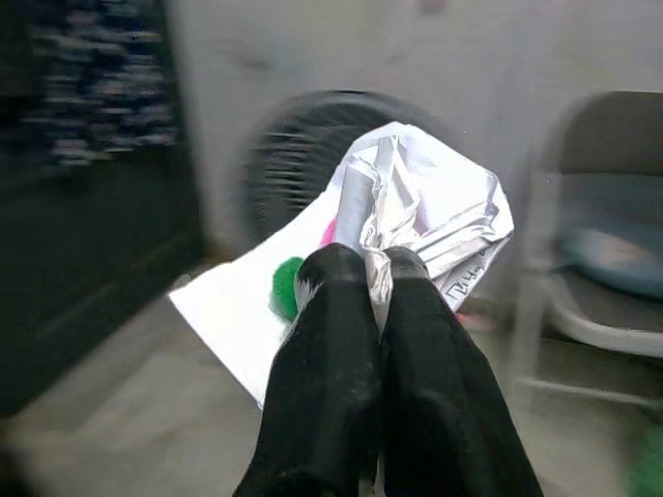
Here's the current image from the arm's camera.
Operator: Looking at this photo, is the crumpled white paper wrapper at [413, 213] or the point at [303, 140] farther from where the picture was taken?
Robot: the point at [303, 140]
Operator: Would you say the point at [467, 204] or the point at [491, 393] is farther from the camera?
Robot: the point at [467, 204]
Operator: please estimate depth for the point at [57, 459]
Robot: 860 millimeters
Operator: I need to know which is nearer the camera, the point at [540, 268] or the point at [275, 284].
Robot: the point at [275, 284]
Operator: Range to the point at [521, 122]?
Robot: 972 millimeters
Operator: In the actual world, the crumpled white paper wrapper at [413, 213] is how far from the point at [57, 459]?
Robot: 1046 millimeters
